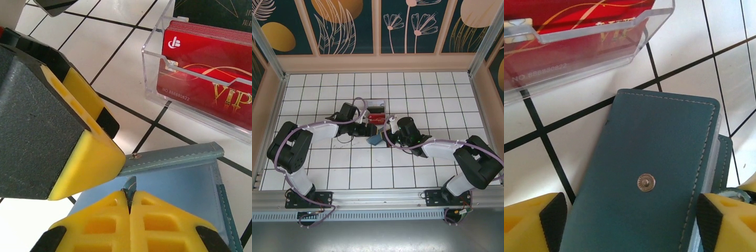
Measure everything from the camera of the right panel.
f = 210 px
**Question:** I'm trying to figure out if the spot at (750, 121) or the spot at (693, 141) is closer to the camera. Which? Tell me briefly.
**Answer:** The spot at (693, 141) is nearer.

**Question:** Compute the depth of the metal snap @ (645, 182) in camera coordinates. Tell me briefly.
**Answer:** Roughly 0.105 m.

**Question:** Am I right that the teal holder @ (650, 158) is closer to the camera than the spot at (686, 35), or not?
**Answer:** Yes.

**Question:** Can you tell me whether the spot at (596, 98) or the spot at (662, 215) is closer to the camera? Tell me briefly.
**Answer:** It's the spot at (662, 215).

**Question:** How far is it from the teal holder @ (650, 158) over to the spot at (662, 215)? Tell me briefly.
**Answer:** approx 0.028 m

**Question:** what depth is the spot at (624, 196) at
Tell me briefly.
**Answer:** Its depth is about 0.106 m.

